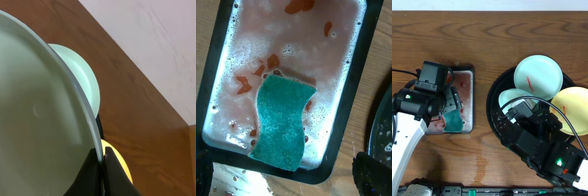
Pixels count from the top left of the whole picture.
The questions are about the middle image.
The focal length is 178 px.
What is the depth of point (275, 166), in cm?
23.1
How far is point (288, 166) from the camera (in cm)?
23.2
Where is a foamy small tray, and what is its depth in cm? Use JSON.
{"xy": [349, 103], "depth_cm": 24.2}
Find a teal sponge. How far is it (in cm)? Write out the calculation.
Pixel: (282, 122)
Opposite edges: (271, 165), (289, 78)
Size in pixels = √((289 − 271)² + (165 − 78)²) = 89 px
True size ≈ 11.5 cm
Depth = focal length × true size / size in pixels = 178 × 11.5 / 89 = 23.0 cm
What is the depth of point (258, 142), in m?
0.231
